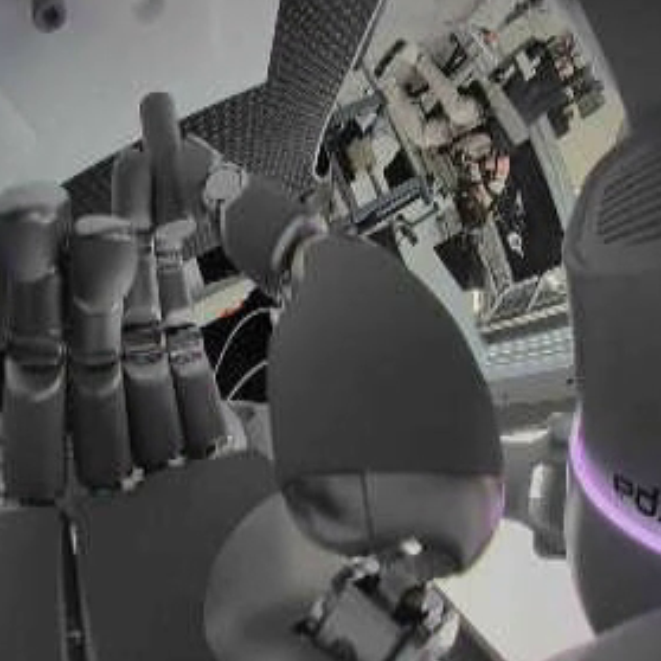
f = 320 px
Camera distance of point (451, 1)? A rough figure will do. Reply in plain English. In camera coordinates, point (451, 1) has a depth of 60 inches.
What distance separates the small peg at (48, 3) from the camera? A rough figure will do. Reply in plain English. The distance from the camera to the small peg at (48, 3) is 2 inches.
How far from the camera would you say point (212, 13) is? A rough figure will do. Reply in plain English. The z-distance from the camera to point (212, 13) is 5 inches.
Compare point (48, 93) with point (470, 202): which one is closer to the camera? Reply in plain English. Of point (48, 93) and point (470, 202), the one in front from the camera's view is point (48, 93).
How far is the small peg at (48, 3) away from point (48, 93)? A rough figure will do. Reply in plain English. The vector from the small peg at (48, 3) to point (48, 93) has a length of 3 inches.
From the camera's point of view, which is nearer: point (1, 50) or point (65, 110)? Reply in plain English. Between point (1, 50) and point (65, 110), the one that comes first in depth is point (1, 50).
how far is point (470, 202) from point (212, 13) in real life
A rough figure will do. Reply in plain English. From point (212, 13) to point (470, 202) it is 111 inches.
